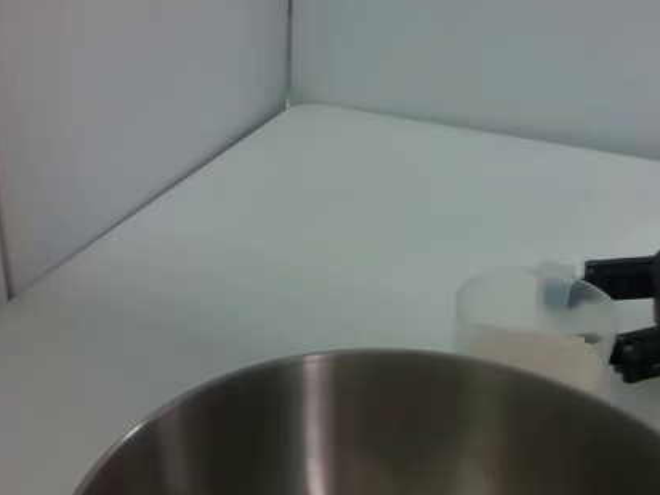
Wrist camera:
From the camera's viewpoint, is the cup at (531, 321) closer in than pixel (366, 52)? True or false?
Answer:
True.
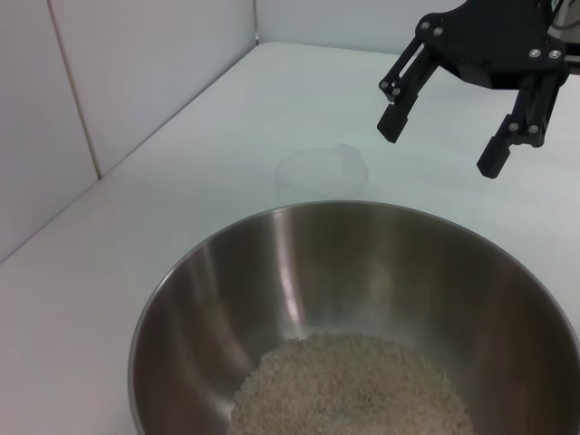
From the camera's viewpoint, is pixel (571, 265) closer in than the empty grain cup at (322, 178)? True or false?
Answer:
True.
